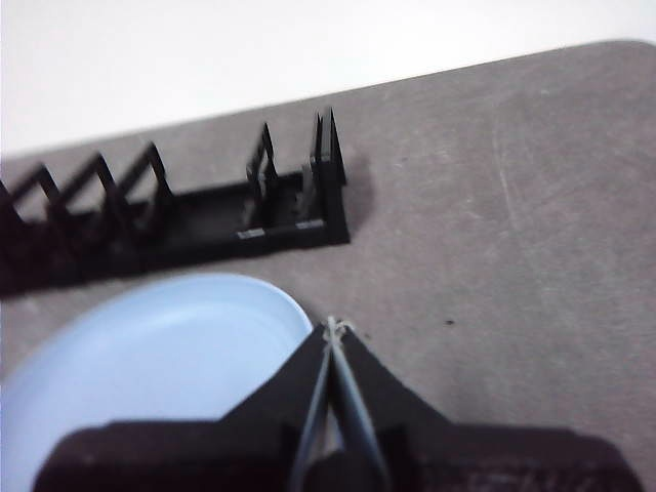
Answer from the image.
From the wrist camera's point of view, how high or low is the blue plate @ x=155, y=370 relative to the gripper's aim? Don't use digits.

Down twelve centimetres.

Which way, and how far, should the hand shift sideways to be centered on the rack @ x=186, y=219? Don't use digits.

Left fifteen centimetres.

Estimate how far from the lens the rack @ x=186, y=219 is. Don't use digits.

Forty-five centimetres.

Estimate how much forward motion is left before the fingertips come level with the blue plate @ x=155, y=370. Don't use digits.

Fourteen centimetres.

Where's the blue plate @ x=155, y=370 relative to the claw, left or right?

Left.

